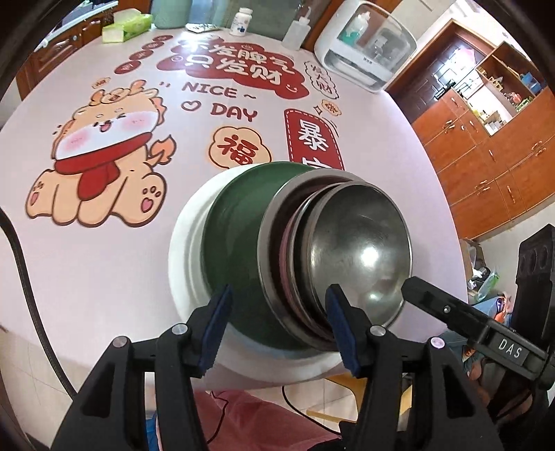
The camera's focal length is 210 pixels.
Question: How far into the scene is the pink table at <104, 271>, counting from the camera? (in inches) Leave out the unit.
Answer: 5.8

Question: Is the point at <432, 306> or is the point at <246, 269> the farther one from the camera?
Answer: point at <246, 269>

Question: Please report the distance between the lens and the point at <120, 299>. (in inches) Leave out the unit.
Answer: 5.8

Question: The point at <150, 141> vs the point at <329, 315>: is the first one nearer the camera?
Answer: no

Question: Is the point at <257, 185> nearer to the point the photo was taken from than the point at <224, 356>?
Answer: no

